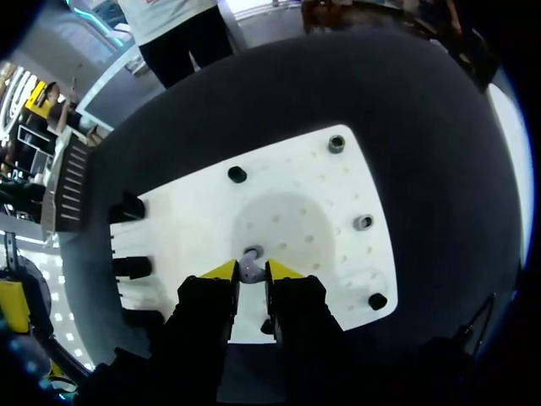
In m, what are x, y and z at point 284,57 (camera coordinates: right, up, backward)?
(0.030, 0.172, -0.170)

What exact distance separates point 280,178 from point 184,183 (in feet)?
0.29

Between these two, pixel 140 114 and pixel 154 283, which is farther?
pixel 140 114

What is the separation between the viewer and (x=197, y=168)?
0.16 metres

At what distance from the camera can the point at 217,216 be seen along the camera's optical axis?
13.8 centimetres

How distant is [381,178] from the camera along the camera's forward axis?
115mm

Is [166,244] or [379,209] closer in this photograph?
[379,209]

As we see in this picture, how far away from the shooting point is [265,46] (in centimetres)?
18.6

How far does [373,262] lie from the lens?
0.325ft

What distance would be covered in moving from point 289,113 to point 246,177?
0.07 meters

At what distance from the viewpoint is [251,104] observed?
0.16 meters

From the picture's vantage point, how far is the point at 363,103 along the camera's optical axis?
13.1 centimetres

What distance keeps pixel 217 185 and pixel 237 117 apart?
73mm

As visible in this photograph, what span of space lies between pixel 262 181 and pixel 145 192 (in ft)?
0.46

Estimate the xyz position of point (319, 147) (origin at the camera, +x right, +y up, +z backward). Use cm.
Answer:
(4.5, 3.8, -12.9)

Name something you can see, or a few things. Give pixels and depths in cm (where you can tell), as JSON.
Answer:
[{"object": "board", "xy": [287, 211], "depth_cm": 12.4}, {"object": "small lavender earbud", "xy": [251, 267]}]

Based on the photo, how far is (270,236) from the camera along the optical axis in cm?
12.4

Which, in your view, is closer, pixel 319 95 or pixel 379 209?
pixel 379 209
